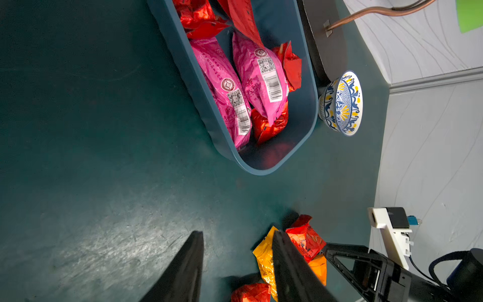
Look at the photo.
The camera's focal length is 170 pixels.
Question: would 700 mm of forward travel leave the gripper short of the small blue-patterned bowl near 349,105
[a] Yes
[b] No
Answer: b

Question: In which lateral direction, left or right, does the dark blue storage box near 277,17 sit relative to the gripper?
[a] right
[b] left
Answer: a

Question: how to center the jaws on the red tea bag near 309,243? left or right, up or down, how much
[a] left by 124 mm, up by 189 mm
[b] right by 124 mm, down by 189 mm
[c] right by 124 mm, up by 189 mm
[d] left by 124 mm, down by 189 mm
Answer: b

Question: vertical gripper-frame offset to the dark blue storage box?
[a] down by 131 mm
[b] up by 131 mm
Answer: b

